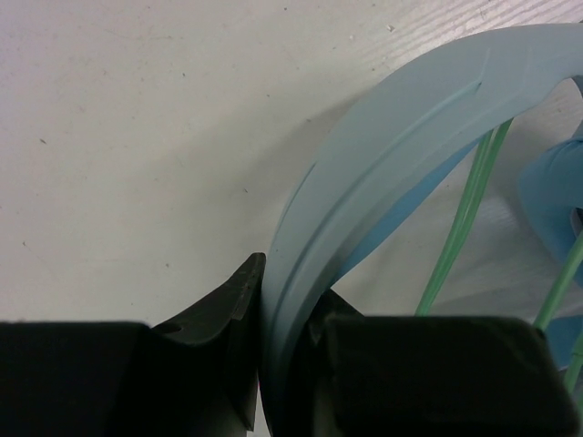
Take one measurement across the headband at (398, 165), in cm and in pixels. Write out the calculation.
Real size ≈ 9.4 cm
Edge pixels: (261, 313), (527, 26)
Size in the image = √((527 - 261)² + (313 - 26)²) = 391 px
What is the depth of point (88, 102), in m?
0.230
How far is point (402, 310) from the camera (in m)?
0.241
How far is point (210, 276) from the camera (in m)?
0.259
